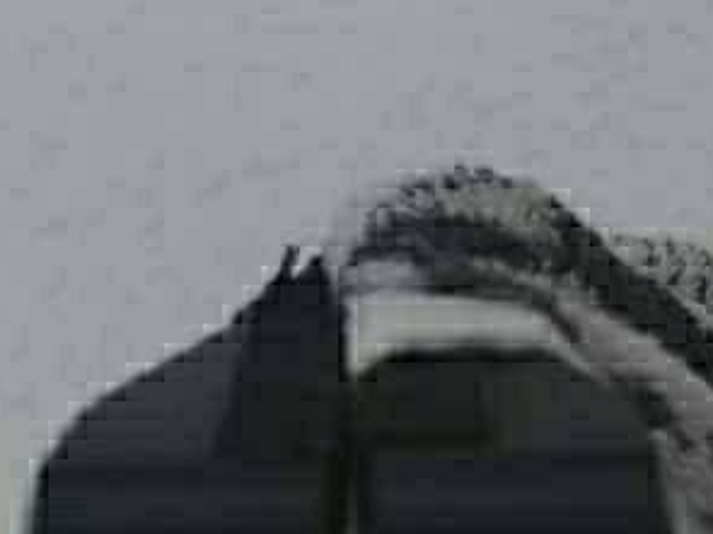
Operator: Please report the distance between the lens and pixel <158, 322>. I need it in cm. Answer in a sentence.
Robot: From the lens, pixel <158, 322> is about 36.0 cm away.
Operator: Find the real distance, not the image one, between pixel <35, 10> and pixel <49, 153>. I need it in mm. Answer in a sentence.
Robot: The segment joining pixel <35, 10> and pixel <49, 153> has a length of 76 mm.
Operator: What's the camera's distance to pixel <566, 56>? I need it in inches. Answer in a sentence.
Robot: In this image, the depth of pixel <566, 56> is roughly 15.8 in.
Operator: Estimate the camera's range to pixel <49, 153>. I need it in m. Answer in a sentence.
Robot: Along the camera's viewing axis, pixel <49, 153> is 0.418 m out.
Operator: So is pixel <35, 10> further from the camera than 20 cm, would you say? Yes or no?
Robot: yes
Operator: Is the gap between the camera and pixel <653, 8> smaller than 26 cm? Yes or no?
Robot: no
